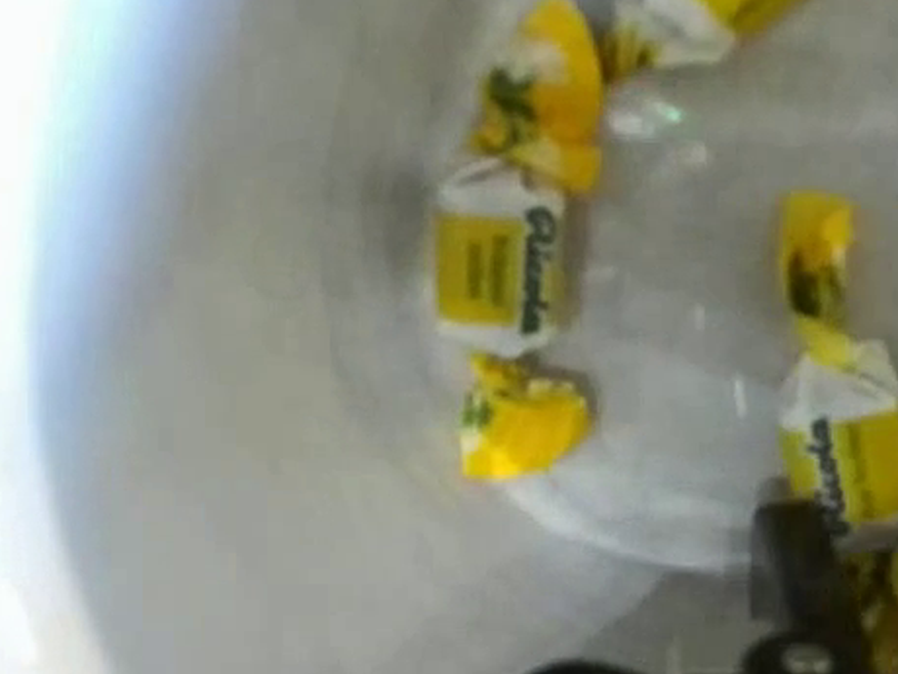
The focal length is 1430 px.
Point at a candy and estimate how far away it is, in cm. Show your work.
Position in the image: (498, 208)
Edge pixels: (499, 159), (499, 354)
Size in pixels = 354 − 159 = 195 px
Actual size ≈ 2.1 cm
Depth = focal length × actual size / size in pixels = 1430 × 2.1 / 195 = 15.4 cm
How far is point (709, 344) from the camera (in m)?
0.174
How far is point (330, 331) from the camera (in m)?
0.157
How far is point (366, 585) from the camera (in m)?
0.160
